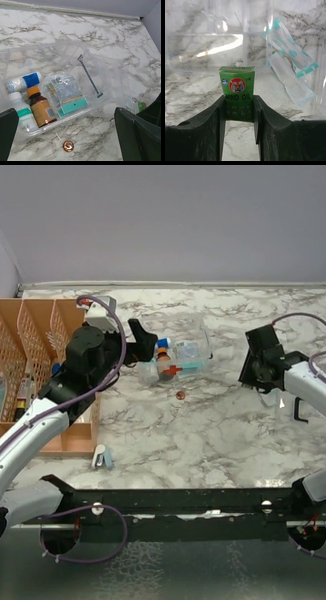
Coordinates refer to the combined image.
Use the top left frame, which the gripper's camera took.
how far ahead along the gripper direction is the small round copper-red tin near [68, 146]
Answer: Looks like 75 millimeters.
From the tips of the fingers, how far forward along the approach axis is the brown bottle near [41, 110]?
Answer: 124 millimeters in the pointing direction.
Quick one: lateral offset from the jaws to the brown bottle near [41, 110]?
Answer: Approximately 62 millimeters to the left.
